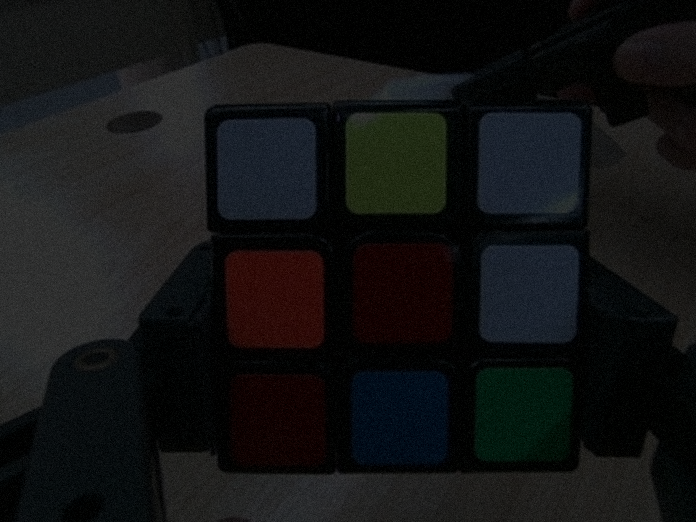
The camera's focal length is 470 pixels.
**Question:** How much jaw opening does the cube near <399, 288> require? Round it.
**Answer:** ~6 centimeters

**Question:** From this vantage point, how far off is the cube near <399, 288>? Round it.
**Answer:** ~8 centimeters

